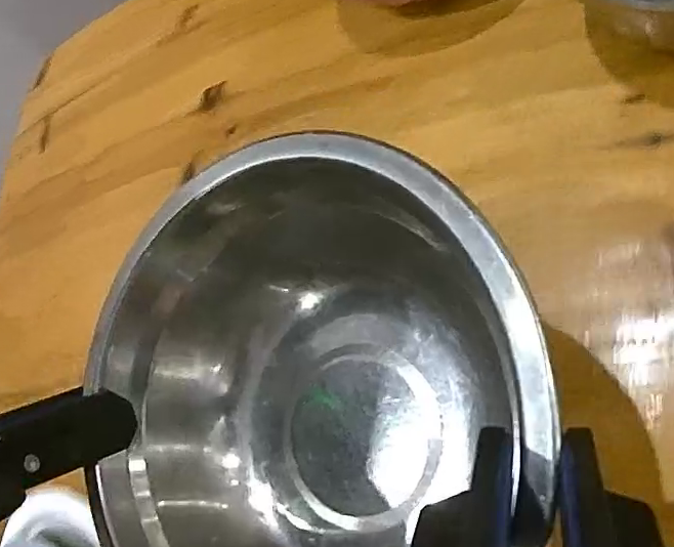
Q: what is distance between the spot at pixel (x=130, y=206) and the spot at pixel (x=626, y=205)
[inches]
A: 11.7
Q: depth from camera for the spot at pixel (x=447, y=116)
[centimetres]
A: 27.0
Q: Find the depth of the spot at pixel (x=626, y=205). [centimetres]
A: 21.4
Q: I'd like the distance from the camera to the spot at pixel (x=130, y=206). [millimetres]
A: 386
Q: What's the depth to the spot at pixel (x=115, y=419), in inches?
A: 7.2
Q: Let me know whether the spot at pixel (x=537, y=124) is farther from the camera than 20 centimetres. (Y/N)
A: Y
